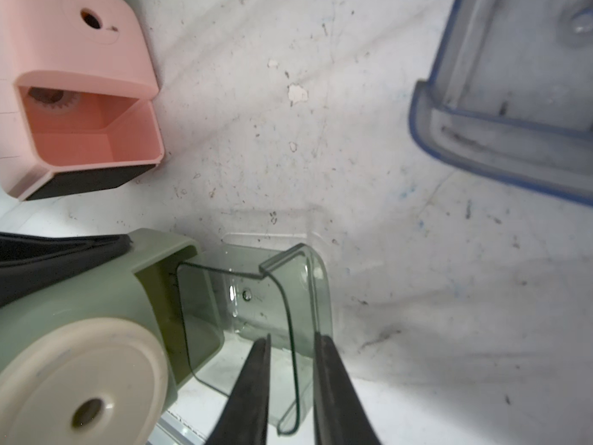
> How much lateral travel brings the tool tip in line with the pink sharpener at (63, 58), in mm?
Maybe 89 millimeters to the left.
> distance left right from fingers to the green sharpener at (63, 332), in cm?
About 6.6 centimeters to the left.
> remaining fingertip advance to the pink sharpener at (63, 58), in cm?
5.5 centimeters.
